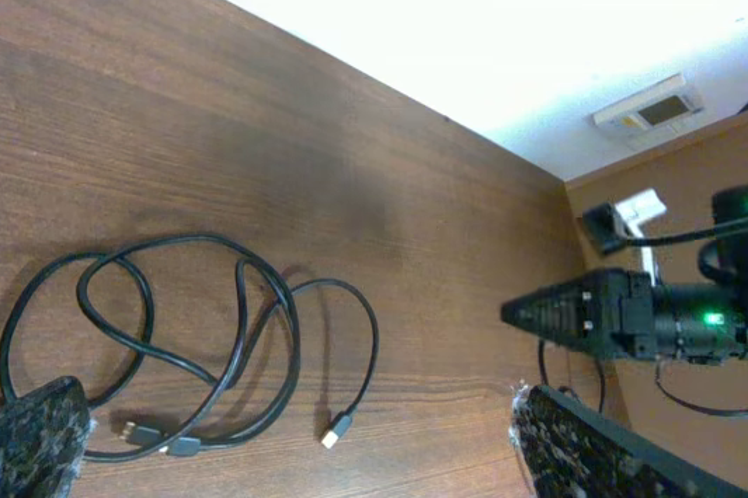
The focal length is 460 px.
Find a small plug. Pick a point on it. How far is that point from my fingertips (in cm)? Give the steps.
Where the fingertips would meet: at (309, 407), depth ≈ 9.5 cm
Small plug: at (338, 425), depth ≈ 39.8 cm
Ahead = object depth - fingertip depth = 39.8 - 9.5 = 30.3 cm
Right of the fingertips ≈ 2.3 cm
Down from the fingertips ≈ 12.3 cm
Total distance = √(ahead² + right² + down²) = √(30.3² + 2.3² + 12.3²) = 32.8 cm
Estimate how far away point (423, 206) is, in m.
0.60
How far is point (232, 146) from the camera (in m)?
0.43
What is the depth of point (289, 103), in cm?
49.7
